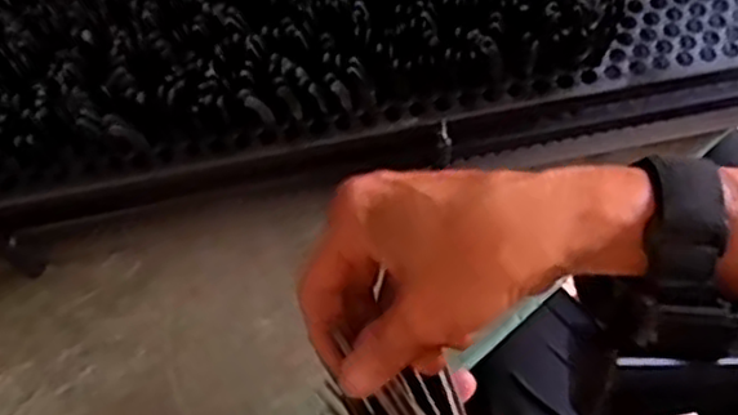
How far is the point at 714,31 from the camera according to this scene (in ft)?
1.334

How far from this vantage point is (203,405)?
43.5 cm

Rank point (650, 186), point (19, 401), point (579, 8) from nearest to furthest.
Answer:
point (650, 186)
point (579, 8)
point (19, 401)

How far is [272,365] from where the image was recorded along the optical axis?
1.445 feet

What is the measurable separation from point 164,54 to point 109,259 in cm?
14.2

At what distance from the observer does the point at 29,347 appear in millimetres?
450

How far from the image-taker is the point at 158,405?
43.5cm

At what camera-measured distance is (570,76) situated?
1.306 feet

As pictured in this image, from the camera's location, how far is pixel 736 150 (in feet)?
1.849

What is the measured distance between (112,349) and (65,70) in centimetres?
15.3

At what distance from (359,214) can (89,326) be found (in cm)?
20.8

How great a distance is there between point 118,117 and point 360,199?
0.411ft

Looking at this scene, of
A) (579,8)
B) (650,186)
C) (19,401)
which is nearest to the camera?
(650,186)

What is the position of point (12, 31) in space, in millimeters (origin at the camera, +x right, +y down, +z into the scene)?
(-160, -79, 381)

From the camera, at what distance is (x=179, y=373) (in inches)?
17.36

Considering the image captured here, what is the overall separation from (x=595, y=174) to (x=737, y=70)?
15.5 centimetres

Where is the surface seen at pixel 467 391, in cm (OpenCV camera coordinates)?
(4.4, 8.2, 37.8)

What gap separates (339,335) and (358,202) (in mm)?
61

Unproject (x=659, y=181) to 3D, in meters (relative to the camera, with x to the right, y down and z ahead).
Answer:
(0.098, -0.009, 0.285)

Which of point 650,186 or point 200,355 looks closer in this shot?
point 650,186

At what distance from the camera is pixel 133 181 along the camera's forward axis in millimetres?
389

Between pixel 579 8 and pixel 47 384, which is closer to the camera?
pixel 579 8
